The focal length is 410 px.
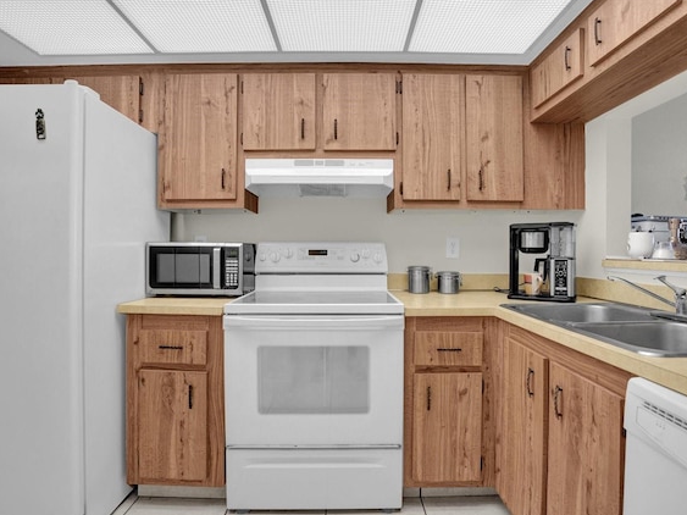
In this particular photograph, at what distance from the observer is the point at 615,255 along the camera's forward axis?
2.06 m

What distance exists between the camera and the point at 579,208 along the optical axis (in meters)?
2.24

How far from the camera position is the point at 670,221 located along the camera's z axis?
1728mm

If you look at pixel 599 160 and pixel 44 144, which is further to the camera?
pixel 599 160

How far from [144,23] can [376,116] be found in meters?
1.18

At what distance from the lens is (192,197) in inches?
88.3

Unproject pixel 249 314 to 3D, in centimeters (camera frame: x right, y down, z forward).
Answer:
(-42, 25, 181)

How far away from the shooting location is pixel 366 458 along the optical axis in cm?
180

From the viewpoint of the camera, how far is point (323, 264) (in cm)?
239

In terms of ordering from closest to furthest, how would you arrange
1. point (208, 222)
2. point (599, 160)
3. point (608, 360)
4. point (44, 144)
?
point (608, 360)
point (44, 144)
point (599, 160)
point (208, 222)

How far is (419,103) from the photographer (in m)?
2.21

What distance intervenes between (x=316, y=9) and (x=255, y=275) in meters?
1.39

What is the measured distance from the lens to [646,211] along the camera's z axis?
77.7 inches

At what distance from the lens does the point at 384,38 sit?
77.7 inches

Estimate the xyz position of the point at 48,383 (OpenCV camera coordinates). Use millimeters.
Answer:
(-1151, 492, 1604)

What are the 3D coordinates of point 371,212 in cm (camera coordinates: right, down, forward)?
(17, -28, 252)

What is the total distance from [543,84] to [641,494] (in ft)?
6.11

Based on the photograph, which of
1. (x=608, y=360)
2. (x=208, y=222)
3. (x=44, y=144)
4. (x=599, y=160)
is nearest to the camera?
(x=608, y=360)

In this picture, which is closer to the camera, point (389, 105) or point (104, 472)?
point (104, 472)

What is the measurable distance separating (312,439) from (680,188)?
1979 mm

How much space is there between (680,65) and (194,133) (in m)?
2.19

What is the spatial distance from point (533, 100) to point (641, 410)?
179 cm

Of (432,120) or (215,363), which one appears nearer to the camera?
(215,363)
